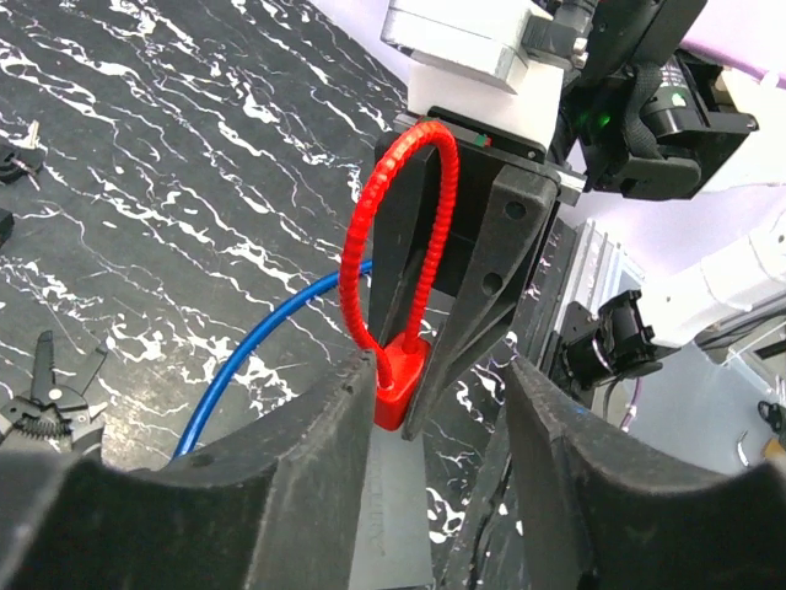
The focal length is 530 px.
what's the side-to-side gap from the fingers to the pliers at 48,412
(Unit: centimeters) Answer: 27.5 cm to the left, approximately.
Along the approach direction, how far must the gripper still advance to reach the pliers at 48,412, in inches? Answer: It's 3.6 in.
